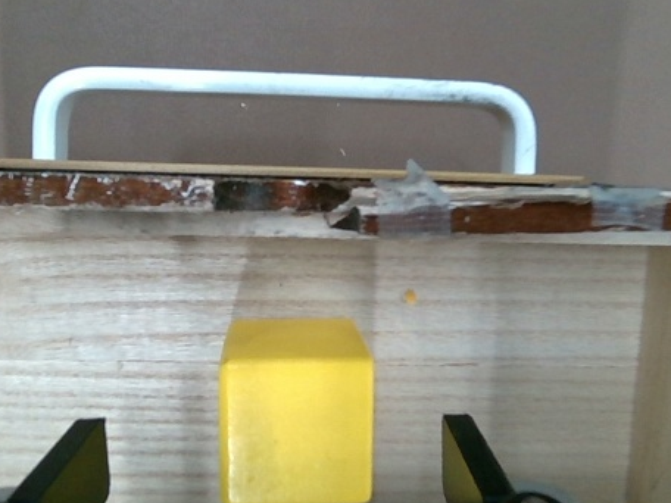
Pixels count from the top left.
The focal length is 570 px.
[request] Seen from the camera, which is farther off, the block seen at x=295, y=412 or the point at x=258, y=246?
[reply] That's the point at x=258, y=246.
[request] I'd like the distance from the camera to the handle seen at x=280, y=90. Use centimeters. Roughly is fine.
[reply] Around 18 centimeters.
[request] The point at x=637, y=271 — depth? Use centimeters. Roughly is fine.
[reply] 24 centimeters or so.
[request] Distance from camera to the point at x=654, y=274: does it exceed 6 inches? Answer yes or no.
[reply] Yes
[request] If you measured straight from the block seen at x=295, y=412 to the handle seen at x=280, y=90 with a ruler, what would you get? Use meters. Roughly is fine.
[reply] 0.10 meters or so.
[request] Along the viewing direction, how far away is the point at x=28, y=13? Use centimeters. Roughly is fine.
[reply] It's about 29 centimeters away.
